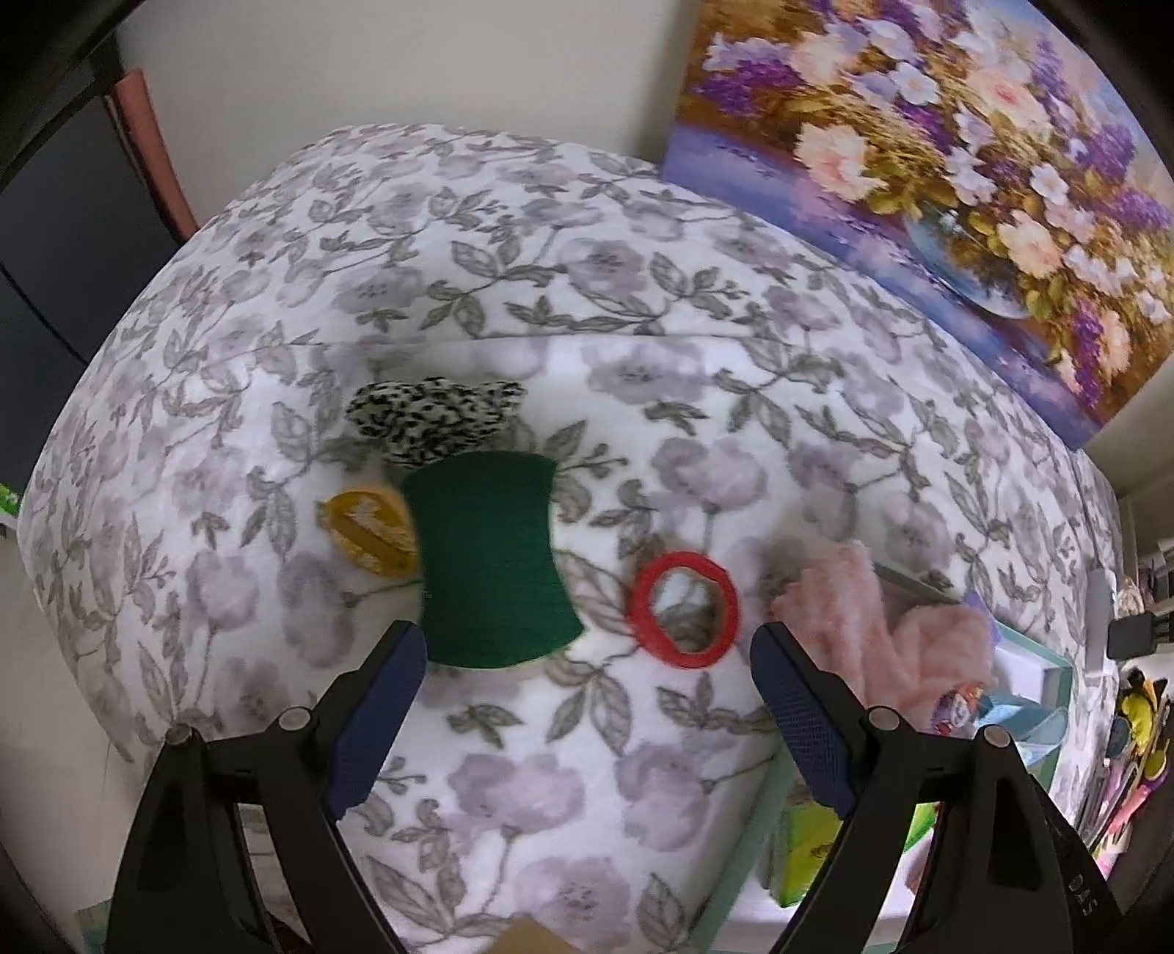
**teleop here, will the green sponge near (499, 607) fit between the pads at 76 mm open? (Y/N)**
Y

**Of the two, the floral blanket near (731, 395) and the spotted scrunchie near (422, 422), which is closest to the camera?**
The spotted scrunchie

